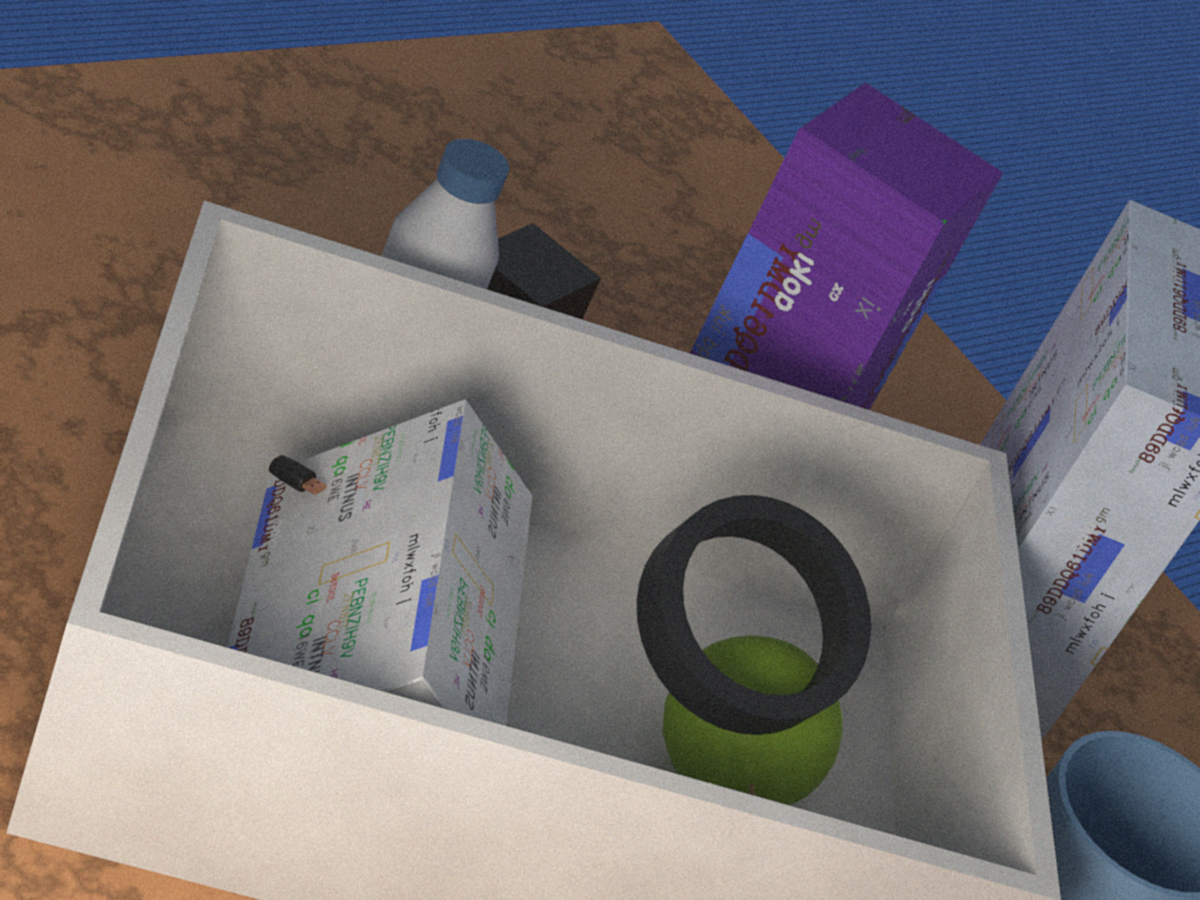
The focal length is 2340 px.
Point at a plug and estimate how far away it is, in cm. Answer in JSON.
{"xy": [295, 475], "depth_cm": 97.8}
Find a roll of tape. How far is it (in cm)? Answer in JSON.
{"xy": [821, 577], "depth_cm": 98.5}
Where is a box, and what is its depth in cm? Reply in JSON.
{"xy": [1105, 448], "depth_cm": 100.5}
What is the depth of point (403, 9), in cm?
315.4
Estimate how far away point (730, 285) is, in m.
1.12
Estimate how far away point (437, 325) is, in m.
1.03
